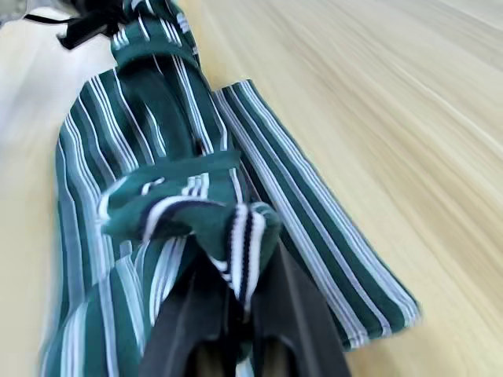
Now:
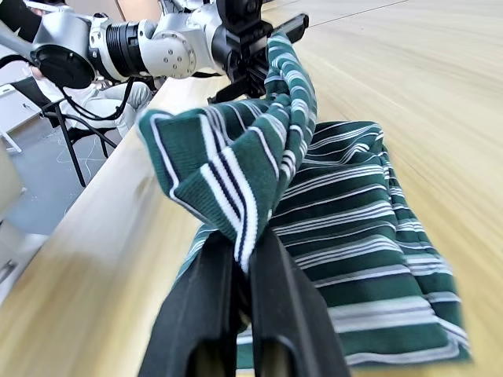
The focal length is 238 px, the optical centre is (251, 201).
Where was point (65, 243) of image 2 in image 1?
out of view
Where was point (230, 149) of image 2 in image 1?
moved
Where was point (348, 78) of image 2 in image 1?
[220, 50]
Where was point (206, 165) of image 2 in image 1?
moved
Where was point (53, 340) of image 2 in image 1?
out of view
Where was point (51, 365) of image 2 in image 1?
out of view
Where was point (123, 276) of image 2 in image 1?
out of view
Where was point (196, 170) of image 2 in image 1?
moved
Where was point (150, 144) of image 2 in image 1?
moved
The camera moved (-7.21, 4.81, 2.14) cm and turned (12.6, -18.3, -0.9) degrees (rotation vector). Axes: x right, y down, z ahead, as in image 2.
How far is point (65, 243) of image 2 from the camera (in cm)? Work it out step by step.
Match in image 1: out of view, so can't triangulate
Estimated depth ≈ 25.7 cm
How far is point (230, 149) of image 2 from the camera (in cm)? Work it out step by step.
Match in image 1: it moved, so can't triangulate
Estimated depth ≈ 7.4 cm
